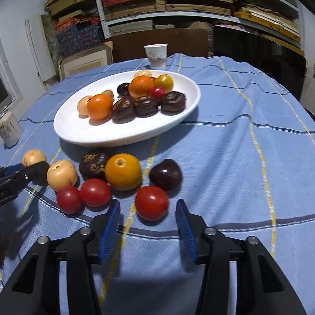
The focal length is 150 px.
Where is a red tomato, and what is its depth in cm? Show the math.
Pixel: (151, 202)
Edge pixels: (151, 185), (151, 221)
Apparent size = 221 - 185 = 36 px
Actual size ≈ 3.1 cm
Depth = focal length * actual size / apparent size = 150 * 3.1 / 36 = 12.9 cm
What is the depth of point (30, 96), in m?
0.970
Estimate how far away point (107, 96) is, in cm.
21.0
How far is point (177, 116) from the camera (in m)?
0.161
